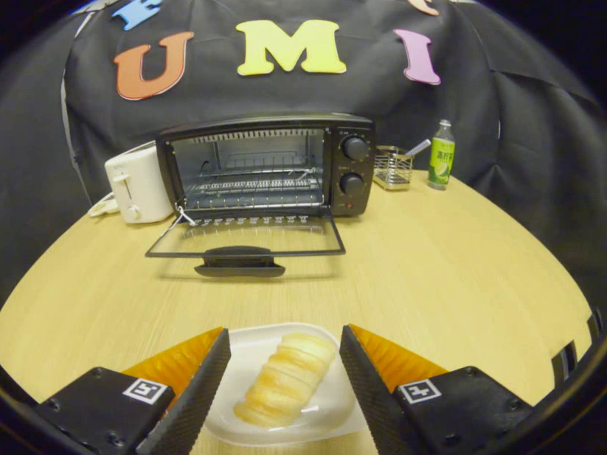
Operator: depth of the white pop-up toaster
(Unit: cm)
If it isn't there, say "unknown".
Robot: About 35.3 cm
Operator: Camera-to-spot at pixel 484,279 range, in cm?
Robot: About 27.0 cm
Operator: Point to a green bottle, then give the depth in cm. If it isn't there, say "unknown".
Robot: 442,155, 49.7 cm
Operator: Locate the round wooden table and estimate the distance from the camera (cm). If it isn't there, say "unknown".
Robot: 443,272, 28.8 cm
